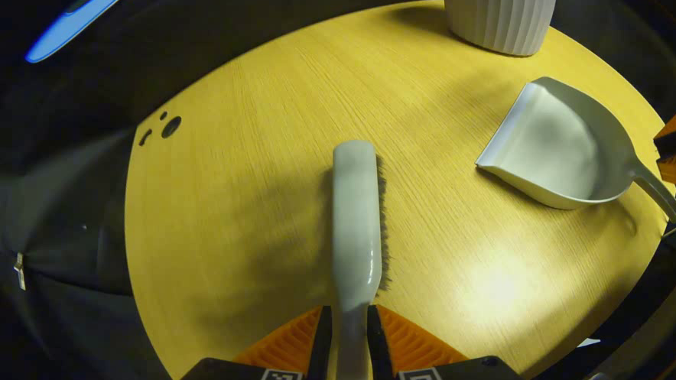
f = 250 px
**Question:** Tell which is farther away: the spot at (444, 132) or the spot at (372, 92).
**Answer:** spot at (372, 92)

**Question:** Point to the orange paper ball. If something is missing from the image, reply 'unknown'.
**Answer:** unknown

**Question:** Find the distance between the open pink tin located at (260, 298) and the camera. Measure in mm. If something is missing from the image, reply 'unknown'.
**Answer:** unknown

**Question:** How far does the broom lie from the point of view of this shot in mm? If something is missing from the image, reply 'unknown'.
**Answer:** 179

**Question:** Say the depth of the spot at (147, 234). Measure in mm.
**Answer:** 289

